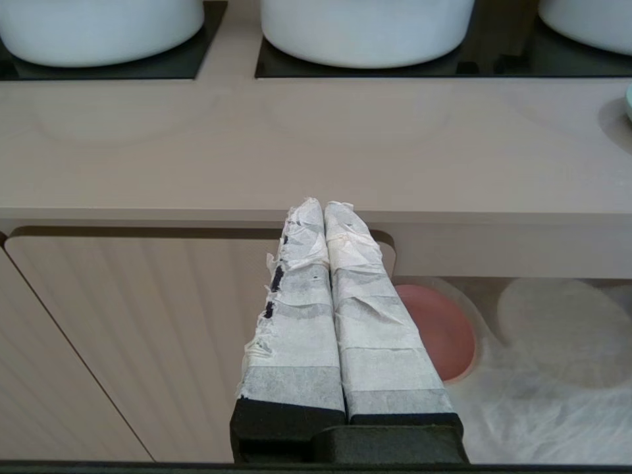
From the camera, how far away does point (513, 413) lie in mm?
723

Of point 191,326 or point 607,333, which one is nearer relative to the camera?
point 191,326

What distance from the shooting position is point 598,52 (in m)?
0.652

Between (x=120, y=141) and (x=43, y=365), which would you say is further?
(x=43, y=365)

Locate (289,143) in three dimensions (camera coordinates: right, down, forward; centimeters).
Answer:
(-3.0, -10.2, 46.5)

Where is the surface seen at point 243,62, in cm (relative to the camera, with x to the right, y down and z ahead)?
(-10.7, -25.6, 62.0)

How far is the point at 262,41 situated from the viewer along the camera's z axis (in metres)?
0.676

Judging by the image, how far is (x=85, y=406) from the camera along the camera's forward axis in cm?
68.0

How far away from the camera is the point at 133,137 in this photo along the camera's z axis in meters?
0.473

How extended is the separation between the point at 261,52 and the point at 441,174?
1.217ft

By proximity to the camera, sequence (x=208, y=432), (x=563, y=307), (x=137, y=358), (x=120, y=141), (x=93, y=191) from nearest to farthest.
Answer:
(x=93, y=191)
(x=120, y=141)
(x=137, y=358)
(x=208, y=432)
(x=563, y=307)

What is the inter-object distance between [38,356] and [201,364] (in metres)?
0.231

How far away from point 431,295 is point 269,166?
501 mm

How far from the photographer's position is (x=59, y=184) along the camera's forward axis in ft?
1.347

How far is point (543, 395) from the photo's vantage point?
0.729 meters

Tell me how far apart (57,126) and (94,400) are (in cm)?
43.5

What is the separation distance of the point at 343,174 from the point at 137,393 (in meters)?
0.477

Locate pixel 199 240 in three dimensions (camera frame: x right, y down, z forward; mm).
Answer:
(-113, 3, 407)

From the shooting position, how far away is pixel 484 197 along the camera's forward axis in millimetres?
402

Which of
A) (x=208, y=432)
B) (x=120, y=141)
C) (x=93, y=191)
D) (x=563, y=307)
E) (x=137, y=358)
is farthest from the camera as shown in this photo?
(x=563, y=307)

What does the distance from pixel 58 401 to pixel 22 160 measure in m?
0.435

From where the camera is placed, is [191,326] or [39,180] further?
[191,326]

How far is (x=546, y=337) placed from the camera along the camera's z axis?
0.794m
